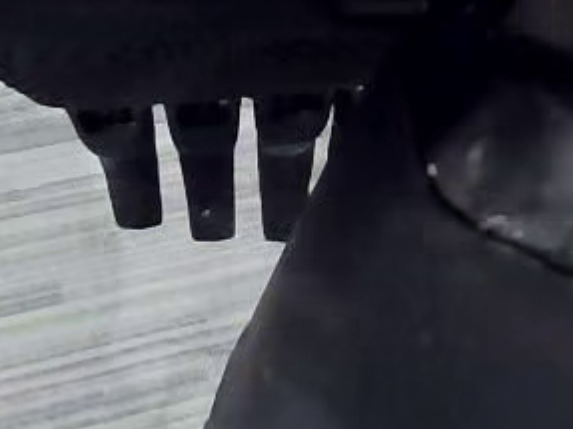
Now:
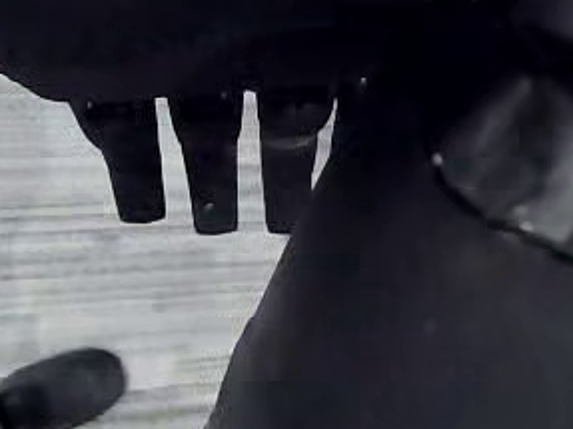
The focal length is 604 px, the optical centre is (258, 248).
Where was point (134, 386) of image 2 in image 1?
out of view
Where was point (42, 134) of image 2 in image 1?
[142, 260]
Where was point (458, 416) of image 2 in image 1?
on the gripper
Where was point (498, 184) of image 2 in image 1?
on the gripper
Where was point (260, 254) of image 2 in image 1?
hidden
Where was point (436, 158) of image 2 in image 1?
on the gripper
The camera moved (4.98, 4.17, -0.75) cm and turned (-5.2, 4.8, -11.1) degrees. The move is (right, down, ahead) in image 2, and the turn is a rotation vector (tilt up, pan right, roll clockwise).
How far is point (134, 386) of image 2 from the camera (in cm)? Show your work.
Same point in image 1: out of view, so can't triangulate
Depth ≈ 59.4 cm
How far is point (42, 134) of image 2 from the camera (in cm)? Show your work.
Same point in image 1: (142, 260)
Lens distortion: small
With the camera's turn undone = (142, 260) rotated by (5.2, -4.8, 11.1) degrees = (93, 177)
Shift in x = 93 − 42 = 51 px
Pixels from centre = 93 − 258 = -165 px
Depth = (focal length × move right − pixels from centre × move ahead) / shift = (604 × 4.98 − (-165) × (-0.75)) / 51 = (3007.92 − 123.75) / 51 = 2884.17 / 51 = 56.6 cm
